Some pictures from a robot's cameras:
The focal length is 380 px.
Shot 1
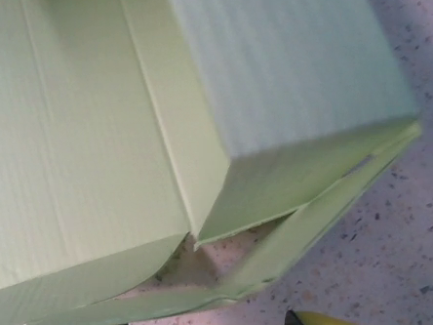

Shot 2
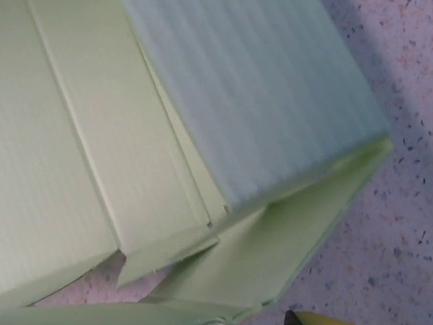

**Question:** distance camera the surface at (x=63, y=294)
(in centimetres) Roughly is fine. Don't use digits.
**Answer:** fifteen centimetres

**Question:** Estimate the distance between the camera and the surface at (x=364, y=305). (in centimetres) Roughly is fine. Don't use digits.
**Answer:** sixteen centimetres

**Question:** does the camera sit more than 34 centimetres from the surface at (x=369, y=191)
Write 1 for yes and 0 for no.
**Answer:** 0

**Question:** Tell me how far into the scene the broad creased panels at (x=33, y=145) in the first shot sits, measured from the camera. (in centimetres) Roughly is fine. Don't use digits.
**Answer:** seventeen centimetres

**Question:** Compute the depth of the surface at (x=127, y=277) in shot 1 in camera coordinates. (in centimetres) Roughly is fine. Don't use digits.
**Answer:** sixteen centimetres

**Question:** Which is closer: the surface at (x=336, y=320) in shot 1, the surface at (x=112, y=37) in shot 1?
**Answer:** the surface at (x=336, y=320) in shot 1

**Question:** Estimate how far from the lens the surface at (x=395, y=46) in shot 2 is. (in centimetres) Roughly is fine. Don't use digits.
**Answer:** nineteen centimetres

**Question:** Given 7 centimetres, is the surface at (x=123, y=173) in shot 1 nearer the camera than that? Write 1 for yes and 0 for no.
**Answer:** 0

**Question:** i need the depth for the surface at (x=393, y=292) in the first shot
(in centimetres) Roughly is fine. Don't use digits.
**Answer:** sixteen centimetres

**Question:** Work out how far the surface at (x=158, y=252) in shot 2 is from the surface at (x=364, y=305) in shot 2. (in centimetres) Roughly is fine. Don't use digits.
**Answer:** nine centimetres

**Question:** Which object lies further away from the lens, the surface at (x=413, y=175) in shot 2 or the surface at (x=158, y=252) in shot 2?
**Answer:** the surface at (x=413, y=175) in shot 2

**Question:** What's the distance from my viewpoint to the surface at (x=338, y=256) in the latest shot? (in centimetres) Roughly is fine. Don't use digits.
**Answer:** seventeen centimetres

